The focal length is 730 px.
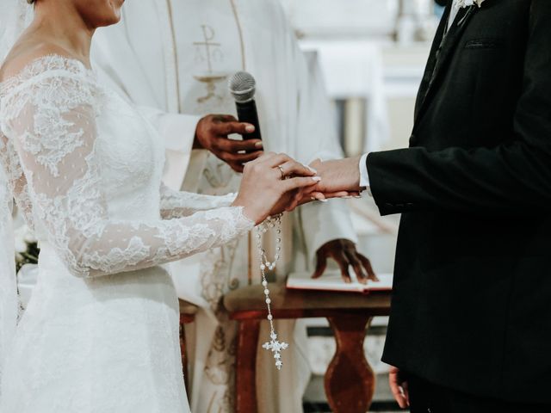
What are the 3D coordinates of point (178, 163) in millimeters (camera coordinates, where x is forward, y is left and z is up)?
(2787, 372, 167)

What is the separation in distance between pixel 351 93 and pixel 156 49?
6166mm

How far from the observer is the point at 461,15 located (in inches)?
63.6

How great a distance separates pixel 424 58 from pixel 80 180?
315 inches

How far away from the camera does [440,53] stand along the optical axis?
163cm

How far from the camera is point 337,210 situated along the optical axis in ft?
9.64

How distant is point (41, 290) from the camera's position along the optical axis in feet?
5.73

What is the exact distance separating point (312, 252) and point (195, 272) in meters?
0.49

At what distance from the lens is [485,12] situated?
60.9 inches

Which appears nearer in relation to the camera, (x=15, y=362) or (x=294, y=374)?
(x=15, y=362)

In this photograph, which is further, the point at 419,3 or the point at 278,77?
the point at 419,3

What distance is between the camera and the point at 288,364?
309cm

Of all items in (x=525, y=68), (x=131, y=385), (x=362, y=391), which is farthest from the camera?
(x=362, y=391)

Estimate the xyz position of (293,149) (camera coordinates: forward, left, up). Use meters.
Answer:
(3.10, -0.08, 0.24)

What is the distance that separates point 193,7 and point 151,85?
384mm

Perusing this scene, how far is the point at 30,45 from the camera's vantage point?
5.27ft

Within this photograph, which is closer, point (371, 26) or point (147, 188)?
point (147, 188)

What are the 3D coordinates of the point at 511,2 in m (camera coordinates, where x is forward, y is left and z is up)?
(1.52, -0.49, 0.43)

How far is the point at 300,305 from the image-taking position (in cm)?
257

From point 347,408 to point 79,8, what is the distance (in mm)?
1774

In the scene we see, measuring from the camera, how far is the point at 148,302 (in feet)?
5.81

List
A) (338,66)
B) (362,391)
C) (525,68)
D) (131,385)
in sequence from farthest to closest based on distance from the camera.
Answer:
(338,66)
(362,391)
(131,385)
(525,68)

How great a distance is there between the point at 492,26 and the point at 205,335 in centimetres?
192
